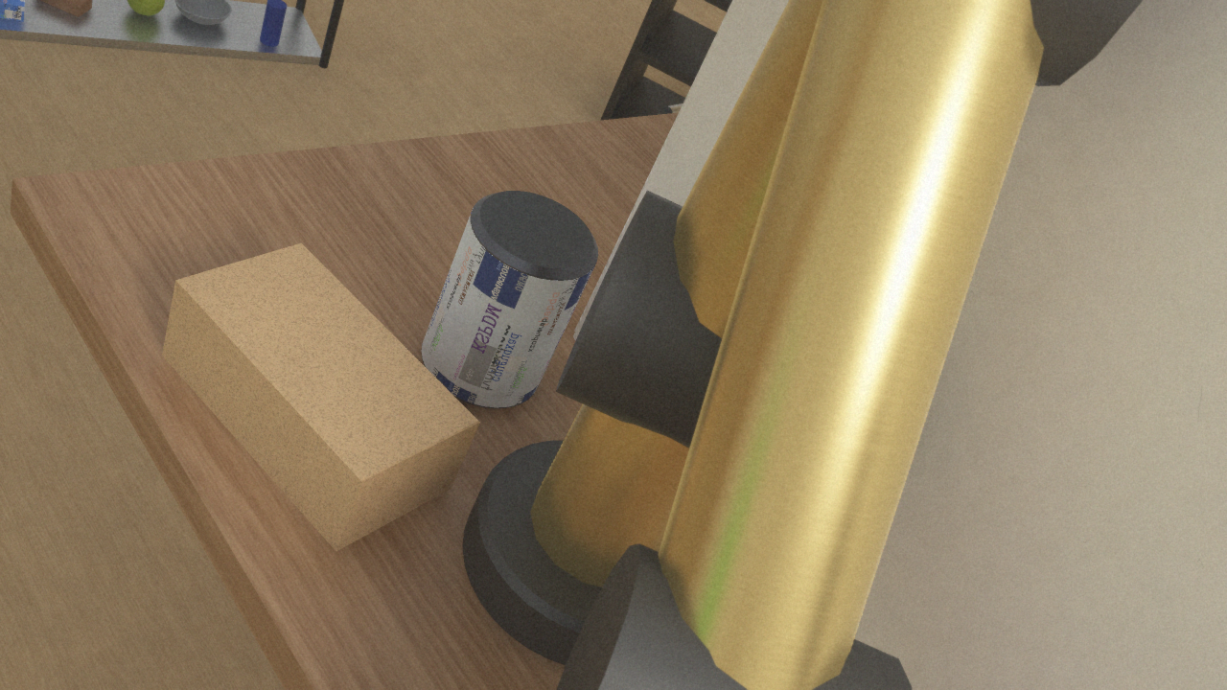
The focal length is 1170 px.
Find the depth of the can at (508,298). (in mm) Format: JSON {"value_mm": 627}
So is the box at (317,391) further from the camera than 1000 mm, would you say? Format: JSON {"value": false}
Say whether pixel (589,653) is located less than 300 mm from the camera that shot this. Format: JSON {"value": false}
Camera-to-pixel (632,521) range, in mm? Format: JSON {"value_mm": 542}
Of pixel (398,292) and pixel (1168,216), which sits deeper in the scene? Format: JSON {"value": "pixel (398,292)"}
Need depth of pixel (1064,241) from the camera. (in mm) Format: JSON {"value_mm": 449}
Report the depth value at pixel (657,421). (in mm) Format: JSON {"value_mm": 493}
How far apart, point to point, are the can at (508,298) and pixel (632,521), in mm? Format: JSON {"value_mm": 151}
